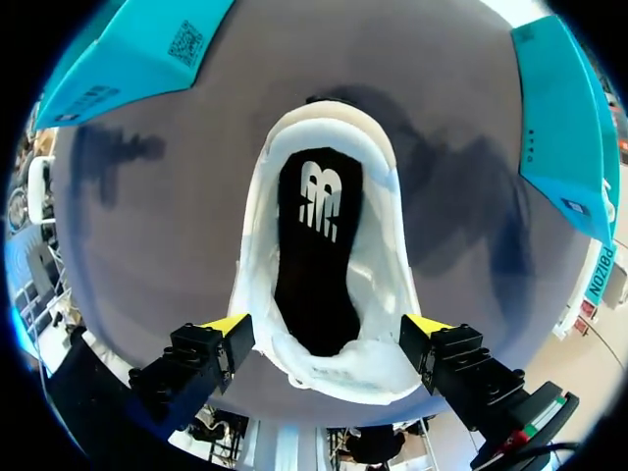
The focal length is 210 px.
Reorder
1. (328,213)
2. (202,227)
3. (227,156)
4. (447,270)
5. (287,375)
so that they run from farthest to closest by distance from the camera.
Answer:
(287,375)
(447,270)
(202,227)
(227,156)
(328,213)

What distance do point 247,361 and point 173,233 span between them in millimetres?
214

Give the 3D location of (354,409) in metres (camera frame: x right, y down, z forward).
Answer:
(0.057, 0.356, 0.327)

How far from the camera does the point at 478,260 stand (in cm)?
21.6

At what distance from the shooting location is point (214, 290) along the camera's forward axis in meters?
0.216

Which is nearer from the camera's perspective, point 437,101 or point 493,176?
point 437,101

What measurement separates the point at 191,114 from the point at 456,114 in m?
0.276

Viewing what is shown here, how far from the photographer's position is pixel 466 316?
0.817 feet

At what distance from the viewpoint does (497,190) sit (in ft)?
0.608

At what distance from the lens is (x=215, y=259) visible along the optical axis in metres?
0.203

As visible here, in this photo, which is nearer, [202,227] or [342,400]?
[202,227]

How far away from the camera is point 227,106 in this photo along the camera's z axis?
0.150 meters

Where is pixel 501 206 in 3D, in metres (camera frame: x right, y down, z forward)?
(0.222, -0.044, 0.192)

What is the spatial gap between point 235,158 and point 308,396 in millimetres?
388

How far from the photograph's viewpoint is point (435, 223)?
197 mm

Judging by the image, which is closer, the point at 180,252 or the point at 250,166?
the point at 250,166

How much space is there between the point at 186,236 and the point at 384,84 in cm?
25.8

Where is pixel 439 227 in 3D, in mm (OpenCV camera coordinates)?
(119, -15, 199)

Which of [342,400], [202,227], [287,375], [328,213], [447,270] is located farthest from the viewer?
[342,400]

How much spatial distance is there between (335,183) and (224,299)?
190 millimetres

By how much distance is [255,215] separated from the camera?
0.107 meters

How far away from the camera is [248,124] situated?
15.8cm

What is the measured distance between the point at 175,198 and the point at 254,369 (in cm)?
27.1
